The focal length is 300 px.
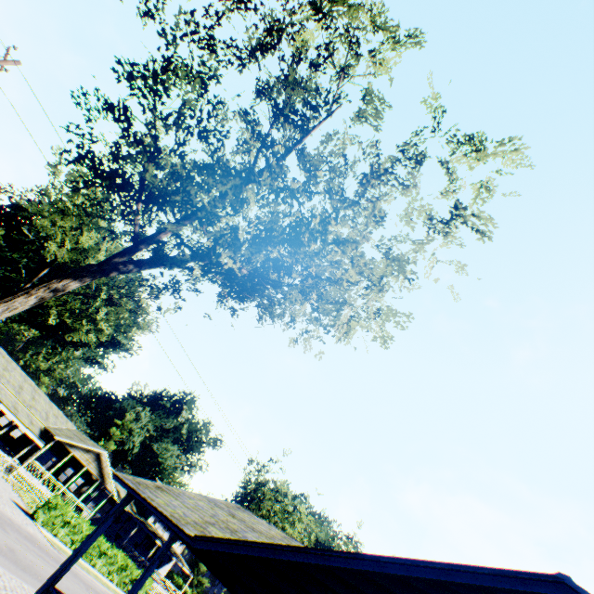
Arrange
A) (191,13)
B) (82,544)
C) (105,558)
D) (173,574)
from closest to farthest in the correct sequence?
(191,13), (82,544), (105,558), (173,574)

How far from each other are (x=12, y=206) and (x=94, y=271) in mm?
57876

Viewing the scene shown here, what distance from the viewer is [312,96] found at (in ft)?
29.4

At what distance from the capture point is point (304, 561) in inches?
217

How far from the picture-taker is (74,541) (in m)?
24.9

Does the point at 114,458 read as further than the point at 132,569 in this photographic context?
Yes

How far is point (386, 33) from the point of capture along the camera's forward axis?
11.2 metres

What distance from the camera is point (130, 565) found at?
28.2 m

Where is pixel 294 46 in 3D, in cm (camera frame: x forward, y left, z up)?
(726, 6, 611)

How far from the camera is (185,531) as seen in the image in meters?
6.74

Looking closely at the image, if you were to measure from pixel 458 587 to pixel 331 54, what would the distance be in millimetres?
13237

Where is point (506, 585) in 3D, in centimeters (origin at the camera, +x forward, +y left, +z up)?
(439, -309, -426)

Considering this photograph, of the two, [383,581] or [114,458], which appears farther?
[114,458]

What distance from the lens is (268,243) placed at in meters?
13.2

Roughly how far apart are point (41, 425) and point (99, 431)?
132ft

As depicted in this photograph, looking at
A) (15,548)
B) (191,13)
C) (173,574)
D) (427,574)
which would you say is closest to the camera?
(427,574)

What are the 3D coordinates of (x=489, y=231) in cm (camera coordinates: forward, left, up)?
(959, -622, 211)

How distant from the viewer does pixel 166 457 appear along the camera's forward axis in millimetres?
64062

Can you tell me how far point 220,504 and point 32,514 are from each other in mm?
23412

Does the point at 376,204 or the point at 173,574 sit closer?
the point at 376,204

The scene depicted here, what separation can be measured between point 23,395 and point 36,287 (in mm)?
37920

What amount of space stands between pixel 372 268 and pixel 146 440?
3018 inches

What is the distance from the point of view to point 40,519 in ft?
75.9
